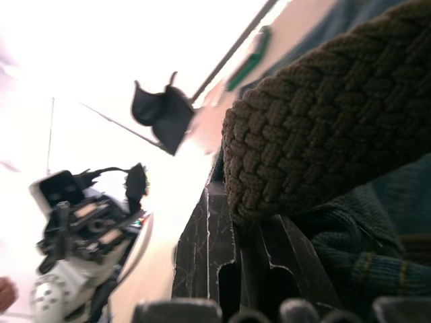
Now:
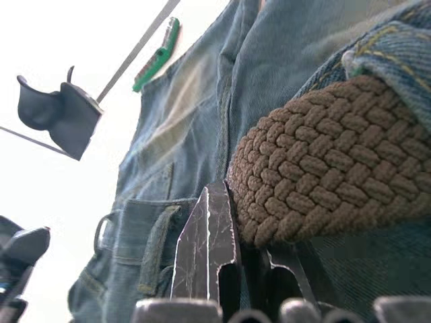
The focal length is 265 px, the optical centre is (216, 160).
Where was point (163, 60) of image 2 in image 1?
[256, 64]
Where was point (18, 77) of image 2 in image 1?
[135, 81]
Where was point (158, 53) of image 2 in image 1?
[250, 58]
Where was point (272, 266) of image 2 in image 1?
on the gripper
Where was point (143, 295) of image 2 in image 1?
hidden
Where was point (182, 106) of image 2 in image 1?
hidden
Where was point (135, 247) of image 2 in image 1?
hidden
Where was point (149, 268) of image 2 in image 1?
hidden
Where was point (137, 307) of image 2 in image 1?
on the gripper
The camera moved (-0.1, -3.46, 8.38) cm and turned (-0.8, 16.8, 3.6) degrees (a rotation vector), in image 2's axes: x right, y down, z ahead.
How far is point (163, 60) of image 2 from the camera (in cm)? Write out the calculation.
Match in image 1: (256, 64)
Lens distortion: small
Without the rotation = (256, 64) rotated by (0.8, -16.8, -3.6) degrees = (171, 60)
Parallax in x = 171 - 163 = 8 px, too small to triangulate
Depth by eye ≈ 50.8 cm
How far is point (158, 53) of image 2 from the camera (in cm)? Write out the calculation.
Match in image 1: (250, 58)
Lens distortion: small
Without the rotation = (250, 58) rotated by (0.8, -16.8, -3.6) degrees = (165, 53)
Parallax in x = 165 - 158 = 7 px, too small to triangulate
Depth by eye ≈ 50.7 cm
